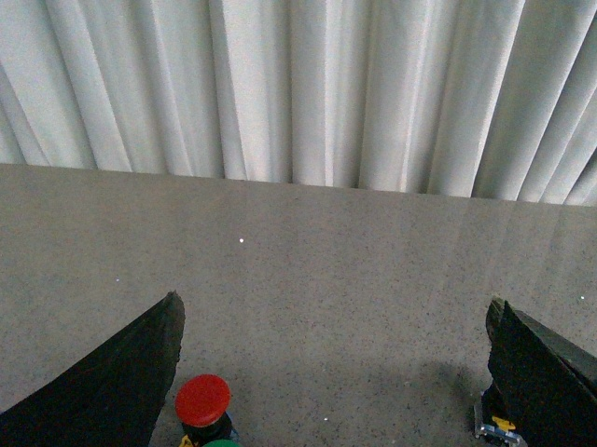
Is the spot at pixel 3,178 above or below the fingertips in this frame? Above.
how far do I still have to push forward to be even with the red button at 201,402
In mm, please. 86
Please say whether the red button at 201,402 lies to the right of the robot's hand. No.
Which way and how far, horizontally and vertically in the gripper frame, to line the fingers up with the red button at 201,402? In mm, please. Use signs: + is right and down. (-76, 165)
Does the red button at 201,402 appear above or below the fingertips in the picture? Below.
